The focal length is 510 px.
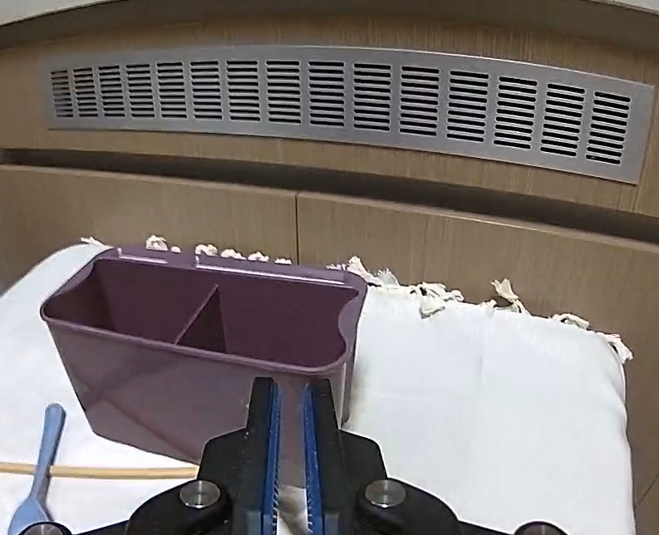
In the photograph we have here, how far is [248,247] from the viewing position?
0.501 metres

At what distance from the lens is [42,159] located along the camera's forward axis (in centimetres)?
54.8

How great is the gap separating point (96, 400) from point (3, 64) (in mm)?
442

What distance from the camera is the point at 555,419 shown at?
1.112 feet

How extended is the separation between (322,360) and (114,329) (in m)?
0.153

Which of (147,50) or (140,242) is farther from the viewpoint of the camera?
(140,242)

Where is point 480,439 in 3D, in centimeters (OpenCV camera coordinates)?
(10.5, 11.7, 32.8)

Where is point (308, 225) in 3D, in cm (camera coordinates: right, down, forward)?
(-1.9, -3.8, 46.7)

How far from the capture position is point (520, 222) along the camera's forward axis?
407 mm

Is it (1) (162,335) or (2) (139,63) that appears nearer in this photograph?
(1) (162,335)

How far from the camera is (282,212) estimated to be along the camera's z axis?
0.468 metres

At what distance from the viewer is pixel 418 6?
34.1cm

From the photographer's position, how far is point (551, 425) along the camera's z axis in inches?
13.12

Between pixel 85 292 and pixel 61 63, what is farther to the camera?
pixel 61 63

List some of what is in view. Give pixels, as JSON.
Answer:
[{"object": "purple caddy", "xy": [204, 349]}]

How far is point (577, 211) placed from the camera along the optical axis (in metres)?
0.386

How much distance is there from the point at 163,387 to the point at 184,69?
0.290 meters

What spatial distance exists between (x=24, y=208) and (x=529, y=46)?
2.003 feet
